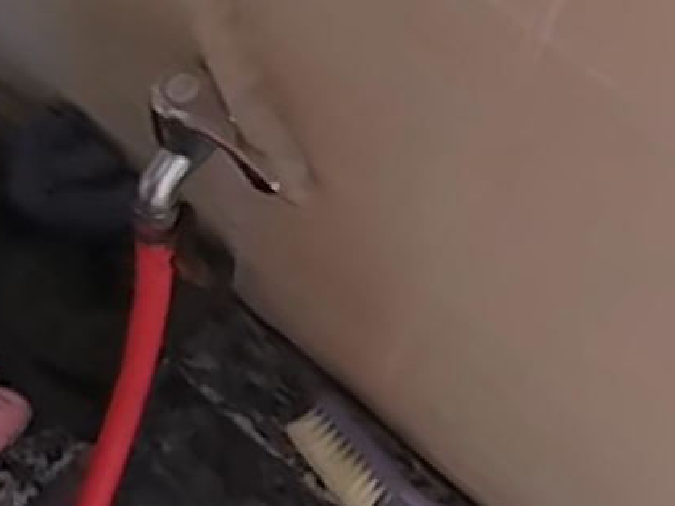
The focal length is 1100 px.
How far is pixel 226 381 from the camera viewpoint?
27.39 inches

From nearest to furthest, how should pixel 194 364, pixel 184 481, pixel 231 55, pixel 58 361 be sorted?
pixel 231 55 → pixel 58 361 → pixel 194 364 → pixel 184 481

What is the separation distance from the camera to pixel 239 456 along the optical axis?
81.7 centimetres

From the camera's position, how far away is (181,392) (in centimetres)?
81.2

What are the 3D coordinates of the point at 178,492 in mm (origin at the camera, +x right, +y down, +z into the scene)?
(-116, 174, 802)

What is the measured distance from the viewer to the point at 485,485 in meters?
0.68

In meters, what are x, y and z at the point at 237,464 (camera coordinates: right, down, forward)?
(-0.074, 0.156, 0.814)

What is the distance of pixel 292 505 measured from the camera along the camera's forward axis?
815 millimetres

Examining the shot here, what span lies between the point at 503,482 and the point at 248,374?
167 mm

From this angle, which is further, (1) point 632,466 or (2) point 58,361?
(1) point 632,466

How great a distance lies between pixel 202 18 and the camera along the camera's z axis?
362mm

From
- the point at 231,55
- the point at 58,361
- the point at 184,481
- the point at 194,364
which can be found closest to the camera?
the point at 231,55

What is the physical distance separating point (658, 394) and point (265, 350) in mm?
236

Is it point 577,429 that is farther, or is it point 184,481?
point 184,481

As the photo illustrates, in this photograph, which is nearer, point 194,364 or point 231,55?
point 231,55

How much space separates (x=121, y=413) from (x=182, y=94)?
22.0cm

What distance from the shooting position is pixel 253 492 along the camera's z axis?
0.81 metres

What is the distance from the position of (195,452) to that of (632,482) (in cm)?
30.6

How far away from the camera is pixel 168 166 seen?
473mm

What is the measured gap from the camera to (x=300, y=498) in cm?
81.5

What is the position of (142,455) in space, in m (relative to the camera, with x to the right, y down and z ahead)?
(-0.142, 0.148, 0.802)

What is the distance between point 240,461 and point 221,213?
10.24 inches

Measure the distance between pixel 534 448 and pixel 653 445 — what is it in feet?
0.22
